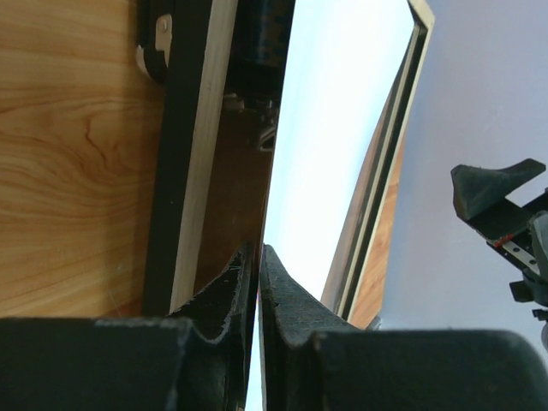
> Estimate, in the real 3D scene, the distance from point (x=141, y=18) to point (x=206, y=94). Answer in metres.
around 0.065 metres
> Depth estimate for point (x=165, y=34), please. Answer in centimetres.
around 16.0 centimetres
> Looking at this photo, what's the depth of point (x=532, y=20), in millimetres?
around 566 millimetres
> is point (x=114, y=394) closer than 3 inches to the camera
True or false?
true
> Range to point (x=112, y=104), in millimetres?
around 178 millimetres
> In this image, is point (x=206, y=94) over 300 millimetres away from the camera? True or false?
false
